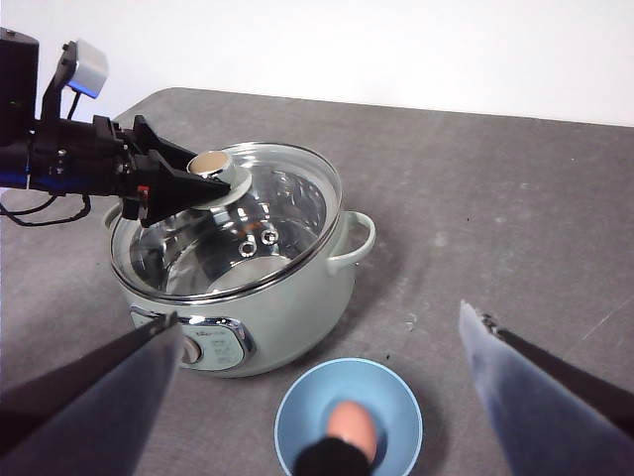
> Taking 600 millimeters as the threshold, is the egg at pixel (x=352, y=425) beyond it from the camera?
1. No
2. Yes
1
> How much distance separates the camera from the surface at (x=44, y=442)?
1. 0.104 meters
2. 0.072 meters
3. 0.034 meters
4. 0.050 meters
2
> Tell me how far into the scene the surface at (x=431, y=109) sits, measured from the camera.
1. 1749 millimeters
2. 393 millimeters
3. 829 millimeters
3
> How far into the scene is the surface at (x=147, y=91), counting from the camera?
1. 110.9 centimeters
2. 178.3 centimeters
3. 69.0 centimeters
1
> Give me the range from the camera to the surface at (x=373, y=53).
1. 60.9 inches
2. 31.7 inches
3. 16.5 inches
2
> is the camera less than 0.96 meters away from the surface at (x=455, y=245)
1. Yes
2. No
1
